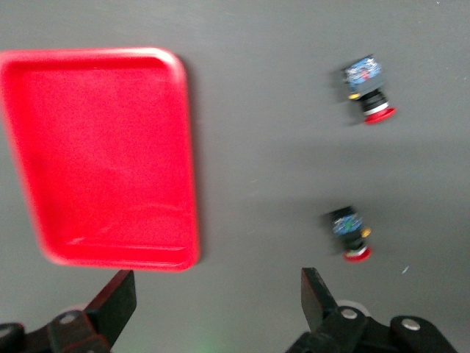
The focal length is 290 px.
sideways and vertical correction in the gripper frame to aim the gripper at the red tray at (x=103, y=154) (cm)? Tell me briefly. You'd move 19.3 centimetres to the left and 7.6 centimetres up.
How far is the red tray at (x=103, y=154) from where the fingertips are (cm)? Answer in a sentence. The separation between the fingertips and the red tray measures 34.4 centimetres.
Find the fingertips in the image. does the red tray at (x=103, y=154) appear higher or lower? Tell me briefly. In the image, the red tray at (x=103, y=154) appears higher than the fingertips.
